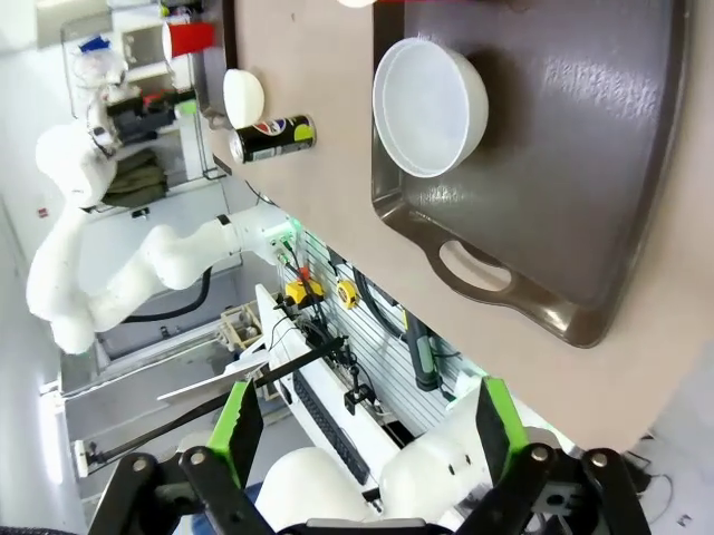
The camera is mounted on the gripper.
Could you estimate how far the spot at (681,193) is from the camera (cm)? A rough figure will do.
20 cm
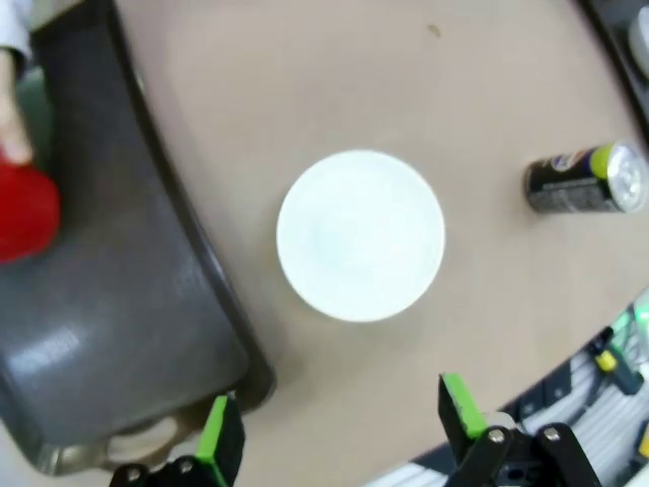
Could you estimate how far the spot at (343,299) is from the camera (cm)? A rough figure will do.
24 cm
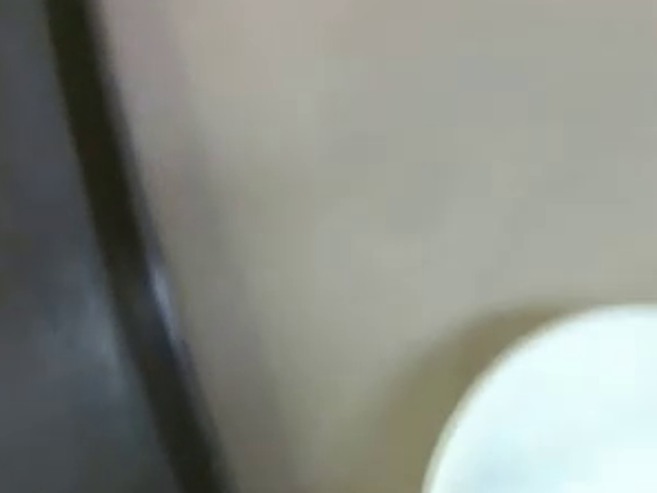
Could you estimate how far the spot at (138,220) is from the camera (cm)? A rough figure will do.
21 cm
